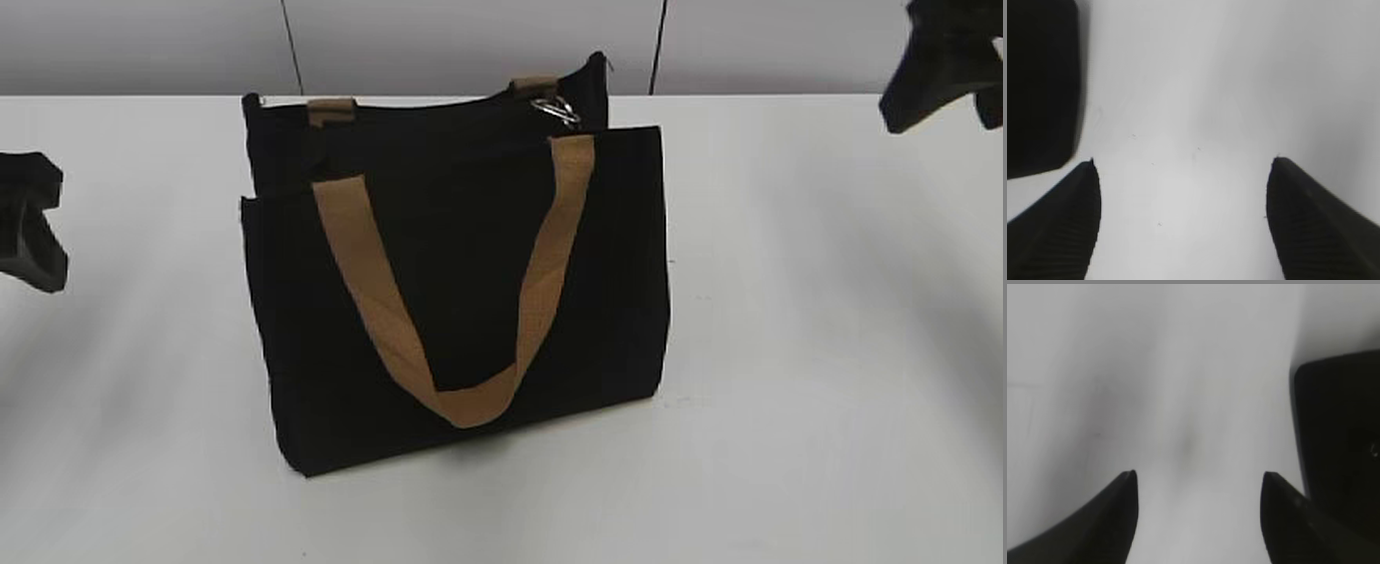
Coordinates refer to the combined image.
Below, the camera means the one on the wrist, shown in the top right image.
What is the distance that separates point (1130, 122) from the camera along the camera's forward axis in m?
0.310

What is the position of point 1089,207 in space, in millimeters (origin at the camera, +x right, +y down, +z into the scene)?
(-31, 20, 108)

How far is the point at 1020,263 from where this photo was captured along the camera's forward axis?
0.219 feet

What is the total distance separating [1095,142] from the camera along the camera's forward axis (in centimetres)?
31.7

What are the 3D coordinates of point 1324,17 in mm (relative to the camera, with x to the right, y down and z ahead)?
(103, -96, 277)

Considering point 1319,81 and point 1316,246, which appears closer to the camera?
point 1316,246

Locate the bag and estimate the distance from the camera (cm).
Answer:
[1012, 70], 23.2 cm

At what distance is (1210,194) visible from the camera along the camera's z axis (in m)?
0.309

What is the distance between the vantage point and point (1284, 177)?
0.344 ft

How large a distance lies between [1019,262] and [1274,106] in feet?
0.819

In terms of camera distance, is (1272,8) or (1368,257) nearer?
(1368,257)

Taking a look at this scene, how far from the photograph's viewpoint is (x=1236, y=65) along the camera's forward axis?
0.954ft

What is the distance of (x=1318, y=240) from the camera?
84 mm

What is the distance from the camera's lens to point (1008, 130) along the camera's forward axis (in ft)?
0.770

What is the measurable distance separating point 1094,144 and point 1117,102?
4.4 cm

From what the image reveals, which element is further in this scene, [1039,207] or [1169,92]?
[1169,92]

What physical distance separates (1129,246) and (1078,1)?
22.0 centimetres

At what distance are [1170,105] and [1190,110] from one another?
0.059ft
